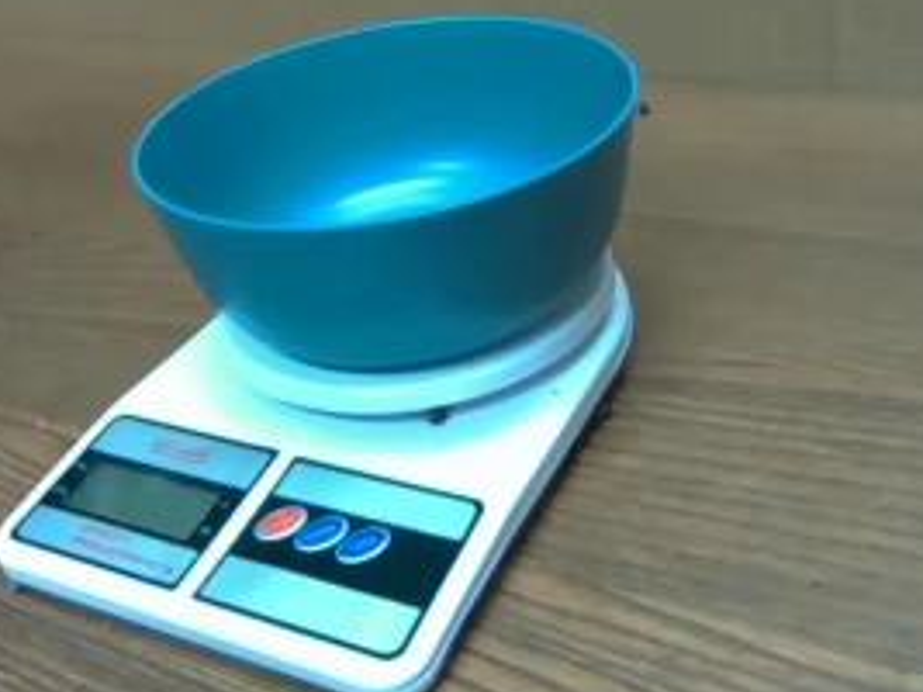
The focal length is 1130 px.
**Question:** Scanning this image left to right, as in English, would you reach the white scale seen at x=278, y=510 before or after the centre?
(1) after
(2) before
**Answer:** (2) before

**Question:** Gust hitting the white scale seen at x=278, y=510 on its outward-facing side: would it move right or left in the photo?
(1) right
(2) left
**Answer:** (1) right

